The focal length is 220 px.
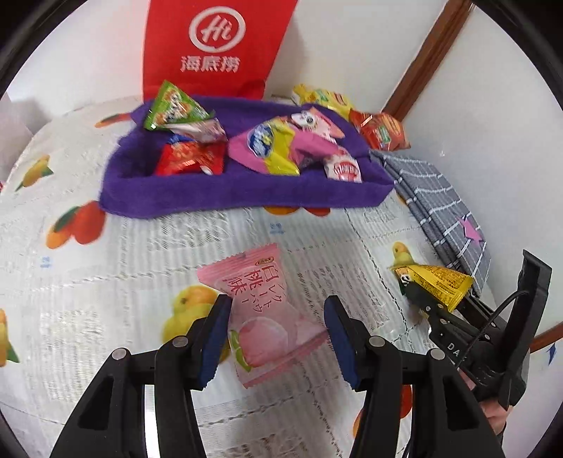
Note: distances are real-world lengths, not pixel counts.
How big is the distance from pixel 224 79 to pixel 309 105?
0.559 ft

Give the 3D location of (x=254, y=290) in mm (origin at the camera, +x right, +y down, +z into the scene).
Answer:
(-13, 26, 119)

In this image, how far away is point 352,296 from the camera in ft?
0.630

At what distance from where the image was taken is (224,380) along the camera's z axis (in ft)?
0.409

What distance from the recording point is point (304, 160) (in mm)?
239

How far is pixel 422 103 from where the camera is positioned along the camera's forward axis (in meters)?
0.461

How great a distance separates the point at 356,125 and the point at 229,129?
0.291 metres

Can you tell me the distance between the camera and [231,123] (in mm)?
288

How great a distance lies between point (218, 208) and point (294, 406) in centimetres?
18.3

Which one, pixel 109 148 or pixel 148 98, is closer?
pixel 109 148

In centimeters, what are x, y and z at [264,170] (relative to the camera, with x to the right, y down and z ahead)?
(-1.4, -8.2, 22.9)

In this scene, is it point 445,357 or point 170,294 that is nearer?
point 445,357

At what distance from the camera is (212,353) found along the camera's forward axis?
0.079m

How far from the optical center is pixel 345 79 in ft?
1.457

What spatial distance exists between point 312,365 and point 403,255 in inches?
7.36

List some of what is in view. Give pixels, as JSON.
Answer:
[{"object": "white lace-patterned tablecloth", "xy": [106, 282]}]

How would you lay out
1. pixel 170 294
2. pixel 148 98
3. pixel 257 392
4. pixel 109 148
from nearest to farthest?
1. pixel 257 392
2. pixel 170 294
3. pixel 109 148
4. pixel 148 98

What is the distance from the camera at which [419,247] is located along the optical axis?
27.3cm
